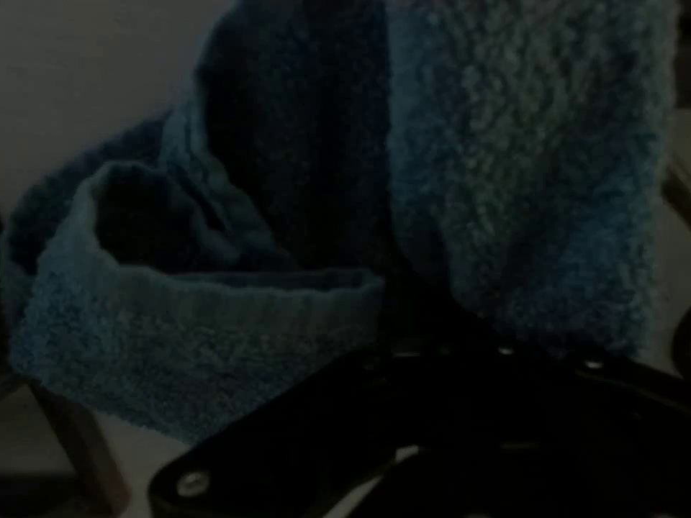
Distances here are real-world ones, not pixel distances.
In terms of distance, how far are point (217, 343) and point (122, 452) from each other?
15.5 cm

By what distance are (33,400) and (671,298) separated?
252mm

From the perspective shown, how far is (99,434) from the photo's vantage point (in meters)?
0.234

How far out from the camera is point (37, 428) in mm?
227

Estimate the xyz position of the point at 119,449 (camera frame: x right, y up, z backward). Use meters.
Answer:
(-0.103, -0.087, -0.243)

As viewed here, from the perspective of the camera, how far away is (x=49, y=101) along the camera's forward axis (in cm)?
13.4

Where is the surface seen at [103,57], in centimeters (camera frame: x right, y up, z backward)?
(-5.8, 4.8, -12.7)

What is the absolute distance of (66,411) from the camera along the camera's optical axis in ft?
0.700

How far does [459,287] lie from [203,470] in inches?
2.66

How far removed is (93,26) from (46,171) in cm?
4.6

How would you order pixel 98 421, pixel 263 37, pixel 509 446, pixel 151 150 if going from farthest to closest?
pixel 98 421, pixel 151 150, pixel 263 37, pixel 509 446

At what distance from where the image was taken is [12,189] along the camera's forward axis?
0.498 feet

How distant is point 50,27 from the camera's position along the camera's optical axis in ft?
0.404

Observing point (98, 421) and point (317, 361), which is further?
point (98, 421)

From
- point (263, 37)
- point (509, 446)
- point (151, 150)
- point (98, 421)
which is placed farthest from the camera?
point (98, 421)

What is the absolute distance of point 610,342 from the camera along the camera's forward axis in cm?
11.7

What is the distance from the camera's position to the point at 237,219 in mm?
135

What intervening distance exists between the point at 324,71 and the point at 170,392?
3.49 inches

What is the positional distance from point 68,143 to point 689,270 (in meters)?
0.206

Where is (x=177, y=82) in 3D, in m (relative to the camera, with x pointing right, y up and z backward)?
(-0.041, 0.043, -0.130)

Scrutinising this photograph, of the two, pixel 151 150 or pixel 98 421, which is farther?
pixel 98 421

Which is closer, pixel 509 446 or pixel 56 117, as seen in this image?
pixel 509 446

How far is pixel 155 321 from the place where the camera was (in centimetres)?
12.5
